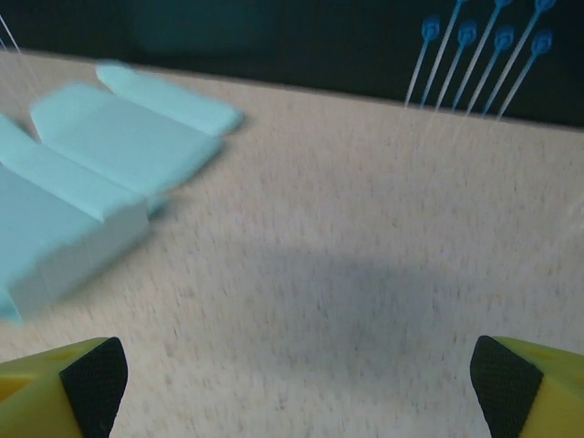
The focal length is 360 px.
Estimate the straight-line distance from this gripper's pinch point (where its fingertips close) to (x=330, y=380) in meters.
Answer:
0.159

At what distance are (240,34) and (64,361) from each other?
0.403 metres

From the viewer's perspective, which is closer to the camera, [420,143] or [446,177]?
[446,177]

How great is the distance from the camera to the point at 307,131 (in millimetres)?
387

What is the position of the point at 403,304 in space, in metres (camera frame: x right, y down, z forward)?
(0.083, 0.062, 0.269)

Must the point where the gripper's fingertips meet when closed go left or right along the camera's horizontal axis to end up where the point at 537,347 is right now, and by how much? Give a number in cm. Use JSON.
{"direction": "right", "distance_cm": 5.5}

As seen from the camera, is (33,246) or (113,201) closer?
(33,246)

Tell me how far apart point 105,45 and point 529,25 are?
1.543 feet

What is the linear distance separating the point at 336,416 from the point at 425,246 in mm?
155

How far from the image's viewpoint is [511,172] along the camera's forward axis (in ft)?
1.195

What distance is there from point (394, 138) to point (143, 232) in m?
0.271

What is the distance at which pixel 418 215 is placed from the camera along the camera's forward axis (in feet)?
1.059

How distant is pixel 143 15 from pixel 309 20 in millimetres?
189

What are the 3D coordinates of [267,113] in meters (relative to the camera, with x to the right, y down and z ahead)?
(-0.029, -0.123, 0.404)

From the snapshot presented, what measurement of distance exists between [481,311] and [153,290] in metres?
0.247

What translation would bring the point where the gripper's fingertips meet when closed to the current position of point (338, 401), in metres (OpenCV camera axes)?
(0.028, 0.080, 0.133)

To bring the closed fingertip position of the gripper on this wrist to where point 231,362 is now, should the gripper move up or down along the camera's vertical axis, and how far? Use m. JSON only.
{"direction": "down", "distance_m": 0.059}

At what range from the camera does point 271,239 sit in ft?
0.984

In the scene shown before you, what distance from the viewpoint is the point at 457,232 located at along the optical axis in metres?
0.313

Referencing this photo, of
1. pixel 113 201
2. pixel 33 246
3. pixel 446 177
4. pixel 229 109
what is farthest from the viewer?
pixel 229 109

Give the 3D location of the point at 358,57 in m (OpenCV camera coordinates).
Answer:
(0.072, -0.184, 0.396)

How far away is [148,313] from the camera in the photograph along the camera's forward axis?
10.06 inches

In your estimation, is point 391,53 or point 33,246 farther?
point 391,53

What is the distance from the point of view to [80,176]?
0.332 m

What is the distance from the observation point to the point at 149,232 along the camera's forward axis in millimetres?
298

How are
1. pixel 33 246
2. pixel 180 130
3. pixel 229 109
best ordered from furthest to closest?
pixel 229 109, pixel 180 130, pixel 33 246

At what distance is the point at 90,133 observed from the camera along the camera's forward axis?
1.212ft
